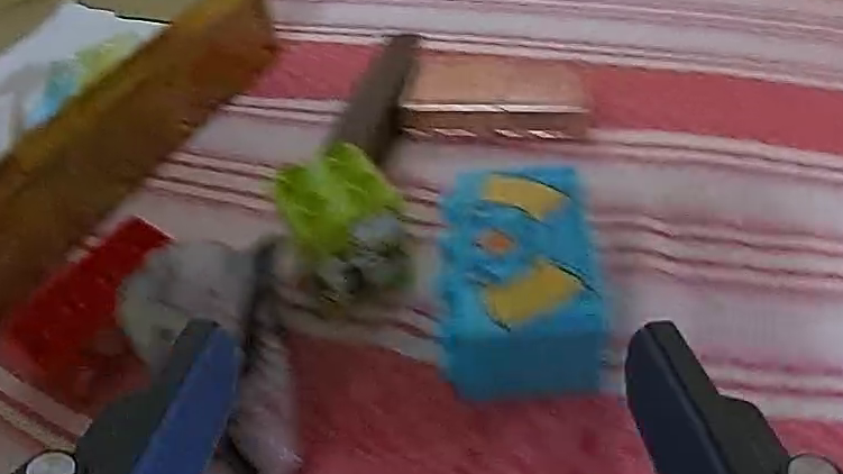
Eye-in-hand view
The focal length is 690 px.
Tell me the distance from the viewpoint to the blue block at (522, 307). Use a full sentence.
The blue block at (522, 307) is at a depth of 7 in.
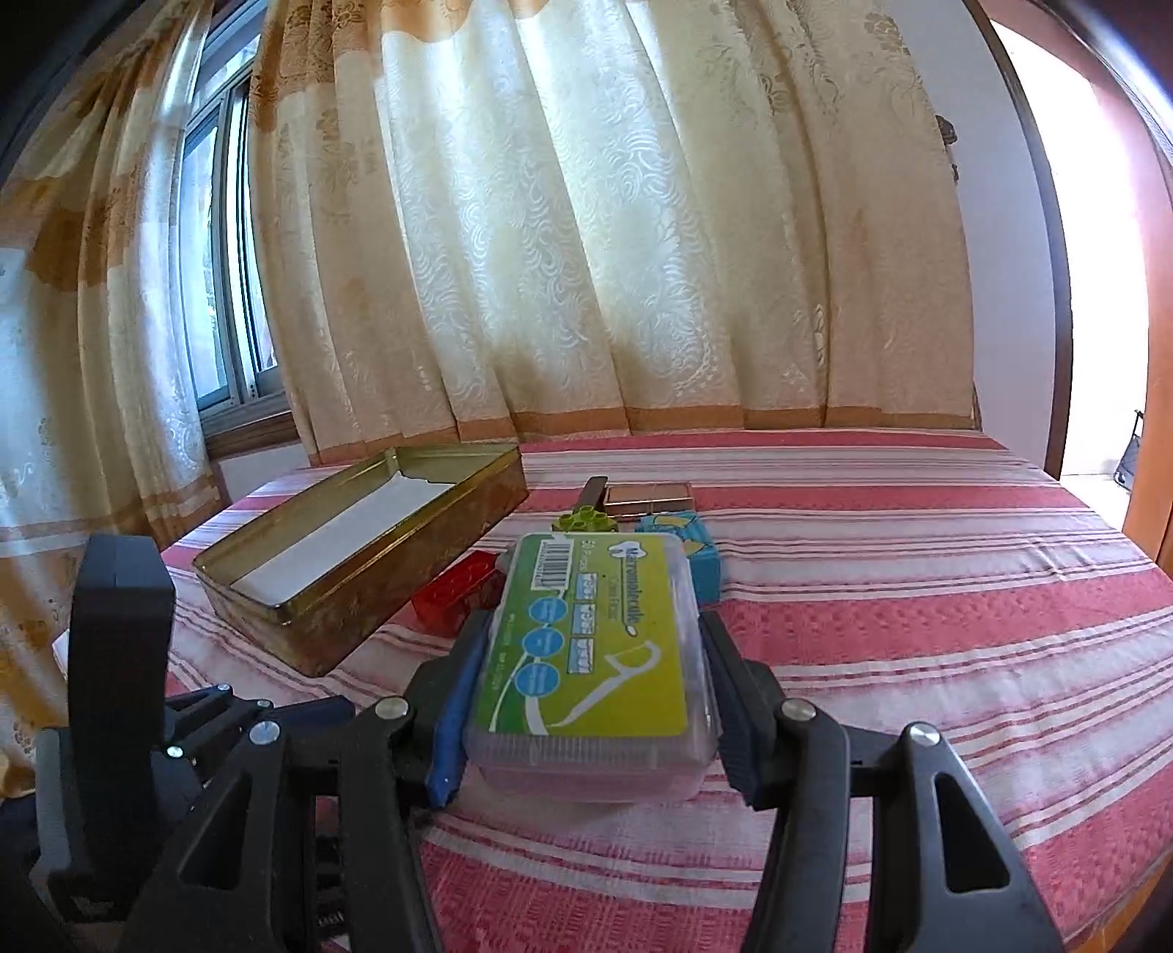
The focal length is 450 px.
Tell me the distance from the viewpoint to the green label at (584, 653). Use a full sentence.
The green label at (584, 653) is at a depth of 4 in.
